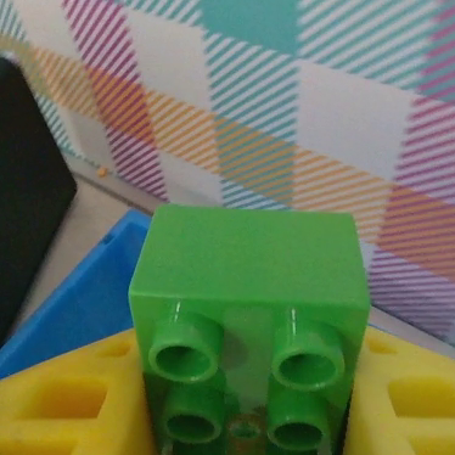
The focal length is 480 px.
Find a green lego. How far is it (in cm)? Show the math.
Position in the image: (250, 303)
Edges: (136, 333), (363, 333)
Size in the image = 363 - 136 = 227 px
Actual size: about 3.4 cm
Distance = focal length * actual size / size in the image = 480 * 3.4 / 227 = 7.2 cm
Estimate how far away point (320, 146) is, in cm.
39.7
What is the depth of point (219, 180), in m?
0.517
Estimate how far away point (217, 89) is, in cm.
42.4
